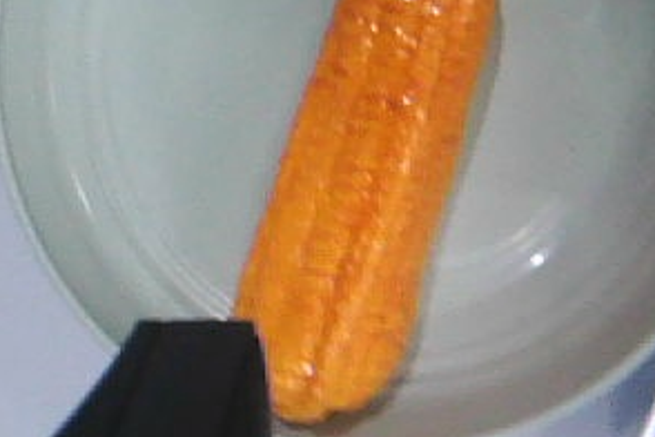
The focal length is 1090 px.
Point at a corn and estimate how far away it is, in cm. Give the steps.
Position in the image: (333, 275)
Edge pixels: (292, 126), (454, 169)
Size in the image = √((454 − 292)² + (169 − 126)²) = 168 px
Real size ≈ 3.9 cm
Distance = focal length × real size / size in the image = 1090 × 3.9 / 168 = 25.3 cm
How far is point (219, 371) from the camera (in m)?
0.099
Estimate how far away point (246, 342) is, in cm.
10.4
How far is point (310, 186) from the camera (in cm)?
24.8
